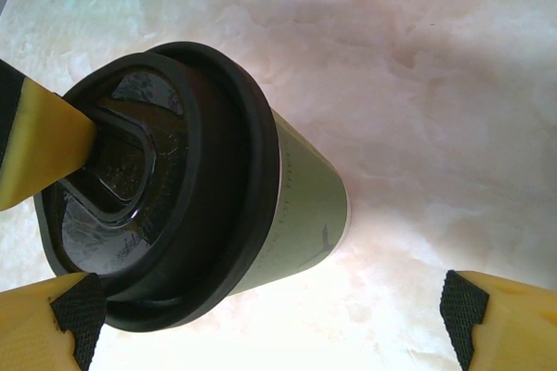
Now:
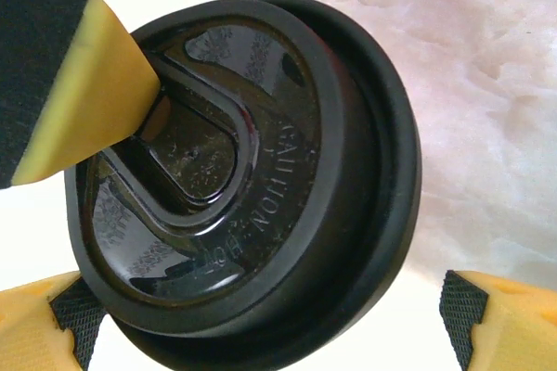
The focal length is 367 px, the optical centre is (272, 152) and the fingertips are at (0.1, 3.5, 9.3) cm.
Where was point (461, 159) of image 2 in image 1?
[393, 141]
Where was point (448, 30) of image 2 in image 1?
[369, 33]
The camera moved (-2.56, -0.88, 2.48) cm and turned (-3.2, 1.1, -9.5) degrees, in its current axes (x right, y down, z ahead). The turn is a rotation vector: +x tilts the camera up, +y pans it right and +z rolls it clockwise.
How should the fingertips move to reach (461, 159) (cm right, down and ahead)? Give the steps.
In image 1: (393, 141)
Lens distortion: small
Without the rotation = (393, 141) rotated by (3.2, -1.1, 9.5) degrees = (387, 140)
Shift in x = 387 - 461 = -74 px
Pixels from centre = 387 - 272 = 115 px
Depth = (focal length * move right - pixels from centre * move ahead) / shift = (367 * (-2.56) - 115 * 2.48) / (-74) = (-939.52 - 285.2) / (-74) = -1224.72 / (-74) = 16.6 cm
Right of the camera = (x - centre x) * depth / focal length = (461 - 272) * 16.6 / 367 = 8.5 cm
Down from the camera = (y - centre y) * depth / focal length = (159 - 152) * 16.6 / 367 = 0.3 cm
From the fingertips = (right, down, depth) - fingertips = (8.5, 0.3, 16.6) - (0.1, 3.5, 9.3) = (8.4, -3.2, 7.3) cm
Between the fingers? no
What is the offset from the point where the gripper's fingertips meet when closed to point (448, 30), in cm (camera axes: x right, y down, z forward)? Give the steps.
In image 1: (369, 33)
Lens distortion: small
Without the rotation = (369, 33) rotated by (3.2, -1.1, 9.5) degrees = (383, 28)
Shift in x = 383 - 448 = -65 px
Pixels from centre = 383 - 272 = 111 px
Depth = (focal length * move right - pixels from centre * move ahead) / shift = (367 * (-2.56) - 111 * 2.48) / (-65) = (-939.52 - 275.28) / (-65) = -1214.8 / (-65) = 18.7 cm
Right of the camera ~ 9.2 cm
Down from the camera ~ -6.3 cm
From the fingertips = (right, down, depth) - fingertips = (9.2, -6.3, 18.7) - (0.1, 3.5, 9.3) = (9.1, -9.8, 9.4) cm
Between the fingers? no
